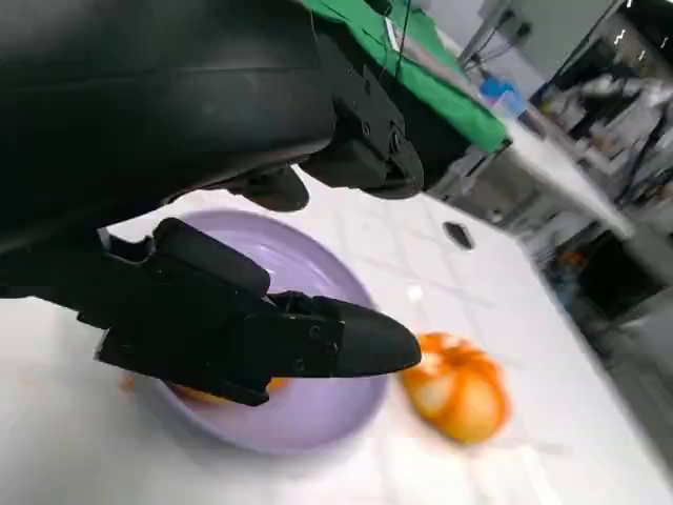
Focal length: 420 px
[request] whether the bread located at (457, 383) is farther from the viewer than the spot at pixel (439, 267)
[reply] No.
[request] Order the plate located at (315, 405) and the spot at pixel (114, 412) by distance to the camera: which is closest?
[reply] The spot at pixel (114, 412).
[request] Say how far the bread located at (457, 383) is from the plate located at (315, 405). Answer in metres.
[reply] 0.122m.
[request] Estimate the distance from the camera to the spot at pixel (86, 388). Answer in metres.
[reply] 0.222m.
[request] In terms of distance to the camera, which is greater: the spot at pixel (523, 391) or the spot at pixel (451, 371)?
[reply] The spot at pixel (523, 391).
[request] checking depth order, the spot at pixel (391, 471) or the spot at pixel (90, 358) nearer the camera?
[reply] The spot at pixel (90, 358).
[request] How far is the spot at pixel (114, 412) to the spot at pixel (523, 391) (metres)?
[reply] 0.406m.
